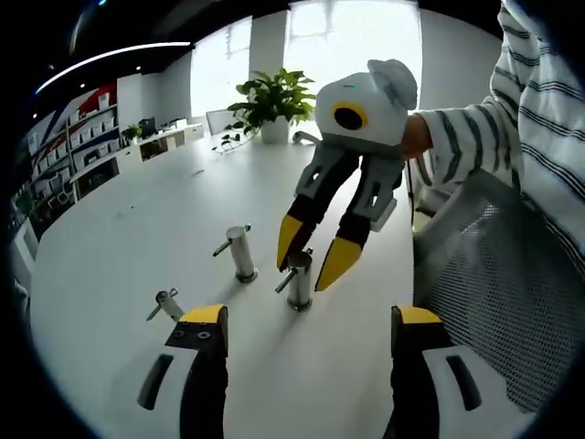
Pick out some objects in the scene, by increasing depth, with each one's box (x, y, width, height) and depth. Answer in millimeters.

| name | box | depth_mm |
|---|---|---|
| metal cylinder with pin | [146, 288, 39, 34] | 109 |
| metal cylinder with pin | [275, 248, 38, 64] | 150 |
| metal cylinder with pin | [213, 224, 45, 60] | 201 |
| green potted plant | [222, 69, 93, 76] | 693 |
| white office chair | [206, 110, 32, 25] | 1361 |
| white cabinet | [185, 123, 19, 20] | 2476 |
| white cabinet | [165, 136, 12, 15] | 2587 |

